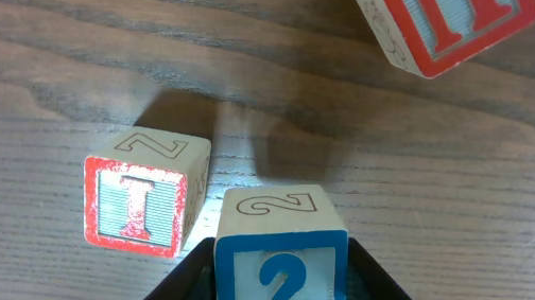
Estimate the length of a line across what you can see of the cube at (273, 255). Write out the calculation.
Physical size: about 2.9 cm
Edges: (214, 255), (346, 255)
Size in pixels = 346 - 214 = 132 px
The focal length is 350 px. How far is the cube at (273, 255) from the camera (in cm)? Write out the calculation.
Depth = focal length * physical size / size in pixels = 350 * 2.9 / 132 = 7.7 cm
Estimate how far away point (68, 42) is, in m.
0.12
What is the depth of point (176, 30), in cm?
11.4
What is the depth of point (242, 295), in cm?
7.6
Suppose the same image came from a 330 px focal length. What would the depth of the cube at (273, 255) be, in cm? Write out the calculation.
Depth = focal length * physical size / size in pixels = 330 * 2.9 / 132 = 7.2 cm
